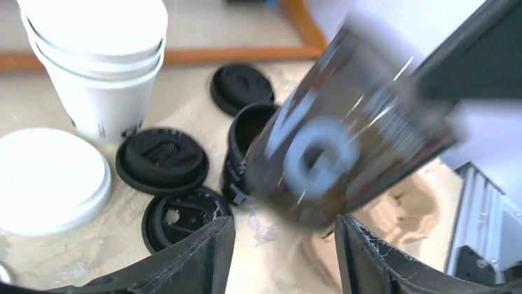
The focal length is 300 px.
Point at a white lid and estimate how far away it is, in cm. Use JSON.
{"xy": [55, 168], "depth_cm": 25.3}
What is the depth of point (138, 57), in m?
0.219
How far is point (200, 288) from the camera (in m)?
0.099
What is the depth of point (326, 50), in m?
0.138
